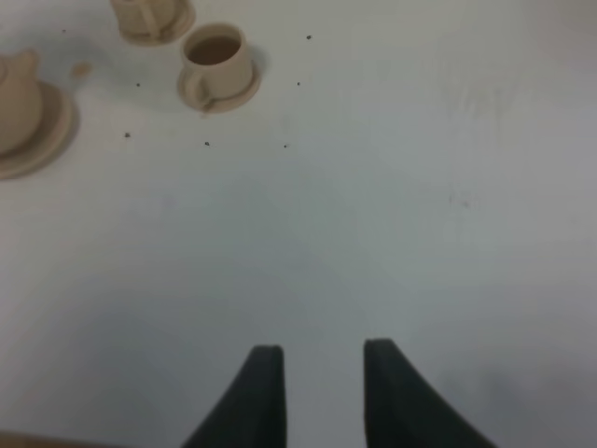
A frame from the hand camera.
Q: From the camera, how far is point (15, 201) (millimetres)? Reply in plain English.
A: Point (15, 201) has a depth from the camera of 439 mm.
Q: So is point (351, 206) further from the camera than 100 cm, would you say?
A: nope
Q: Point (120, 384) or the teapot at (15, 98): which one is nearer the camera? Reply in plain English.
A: Of point (120, 384) and the teapot at (15, 98), the lower depth value goes to point (120, 384).
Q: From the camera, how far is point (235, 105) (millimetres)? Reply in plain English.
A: Point (235, 105) has a depth from the camera of 473 mm.
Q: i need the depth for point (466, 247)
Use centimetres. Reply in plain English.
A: The camera is separated from point (466, 247) by 38.5 cm.
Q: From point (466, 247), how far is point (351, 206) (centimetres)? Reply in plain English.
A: The vector from point (466, 247) to point (351, 206) has a length of 8.5 cm.
